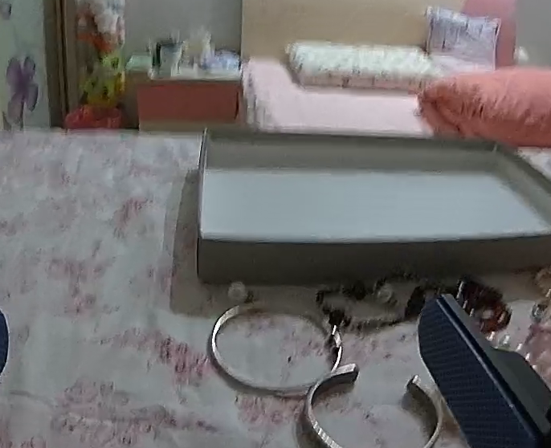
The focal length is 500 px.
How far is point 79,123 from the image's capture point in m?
1.995

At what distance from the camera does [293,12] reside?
86.33 inches

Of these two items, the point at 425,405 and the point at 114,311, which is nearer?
the point at 425,405

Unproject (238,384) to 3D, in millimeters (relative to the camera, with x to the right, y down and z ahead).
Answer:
(-17, 81, 240)

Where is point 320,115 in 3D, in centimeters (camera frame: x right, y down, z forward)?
(15.9, -36.8, 166.6)

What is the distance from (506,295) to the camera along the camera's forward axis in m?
0.318

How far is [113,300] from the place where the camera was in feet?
0.943

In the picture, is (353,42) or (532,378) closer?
(532,378)

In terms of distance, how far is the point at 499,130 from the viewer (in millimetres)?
1290

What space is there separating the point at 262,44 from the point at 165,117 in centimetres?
59.3

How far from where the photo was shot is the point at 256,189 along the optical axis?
43.8cm

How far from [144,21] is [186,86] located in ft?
1.578

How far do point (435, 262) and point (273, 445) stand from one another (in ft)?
0.569

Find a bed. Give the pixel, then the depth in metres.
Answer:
[441, 102], 1.604 metres

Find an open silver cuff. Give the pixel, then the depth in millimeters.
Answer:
(370, 419), 225 millimeters

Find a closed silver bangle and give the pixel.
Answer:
(274, 351)

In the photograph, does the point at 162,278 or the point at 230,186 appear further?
the point at 230,186

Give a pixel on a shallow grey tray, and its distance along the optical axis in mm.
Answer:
(385, 256), 315 mm

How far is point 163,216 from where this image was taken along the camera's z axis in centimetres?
38.4

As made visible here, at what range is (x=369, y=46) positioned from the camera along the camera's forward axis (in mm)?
2302

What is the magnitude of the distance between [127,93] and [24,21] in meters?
0.590
